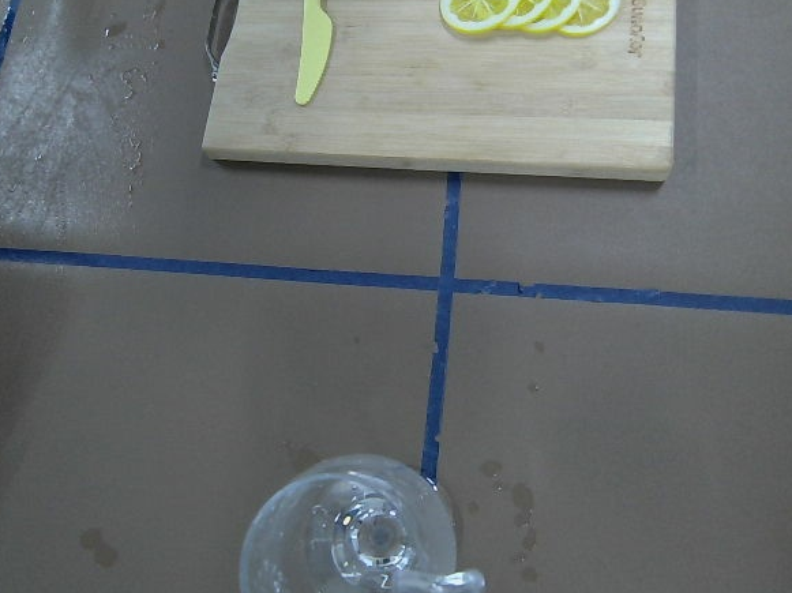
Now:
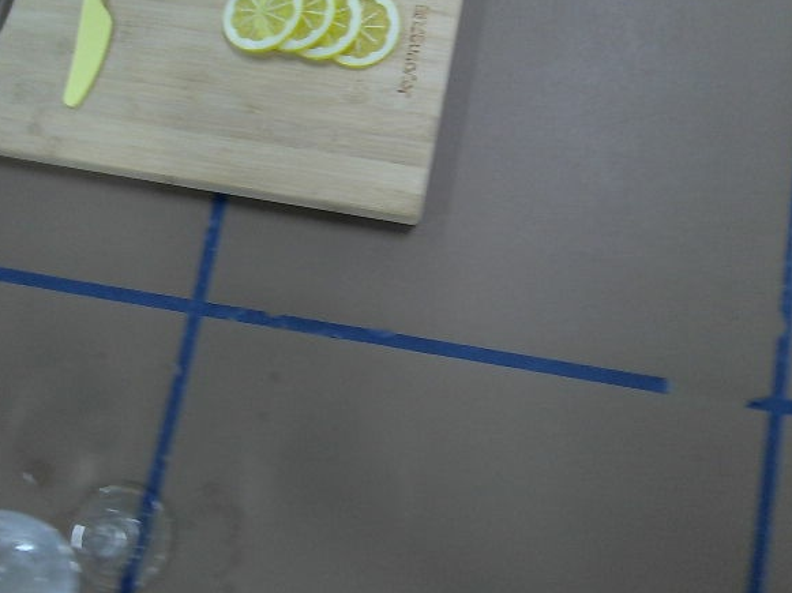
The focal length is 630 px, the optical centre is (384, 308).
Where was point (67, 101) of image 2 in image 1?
[298, 100]
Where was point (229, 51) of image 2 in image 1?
[449, 36]
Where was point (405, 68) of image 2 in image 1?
[632, 31]
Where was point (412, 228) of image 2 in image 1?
[661, 185]
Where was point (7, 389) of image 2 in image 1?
[263, 383]
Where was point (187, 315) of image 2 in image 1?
[438, 293]
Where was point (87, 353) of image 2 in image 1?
[341, 340]
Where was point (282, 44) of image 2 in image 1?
[506, 21]
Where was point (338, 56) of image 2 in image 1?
[563, 26]
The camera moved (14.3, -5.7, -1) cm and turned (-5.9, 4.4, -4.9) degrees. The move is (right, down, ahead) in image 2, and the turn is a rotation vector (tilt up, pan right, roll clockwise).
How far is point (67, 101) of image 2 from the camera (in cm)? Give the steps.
Same point in image 1: (298, 100)
Lens distortion: small
Without the rotation = (298, 100) rotated by (5.9, -4.4, 4.9) degrees = (266, 13)
Shift in x = 266 − 67 = 199 px
Pixels from centre = 266 − 384 = -118 px
Depth = (focal length × move right − pixels from centre × move ahead) ÷ shift = (630 × 14.3 − (-118) × (-1)) ÷ 199 = (9009 − 118) ÷ 199 = 8891 ÷ 199 = 44.7 cm
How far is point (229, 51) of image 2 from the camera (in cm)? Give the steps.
Same point in image 1: (449, 36)
Lens distortion: small
Without the rotation = (449, 36) rotated by (5.9, -4.4, 4.9) degrees = (429, -38)
Shift in x = 429 − 229 = 200 px
Pixels from centre = 429 − 384 = 45 px
Depth = (focal length × move right − pixels from centre × move ahead) ÷ shift = (630 × 14.3 − 45 × (-1)) ÷ 200 = (9009 − (-45)) ÷ 200 = 9054 ÷ 200 = 45.3 cm
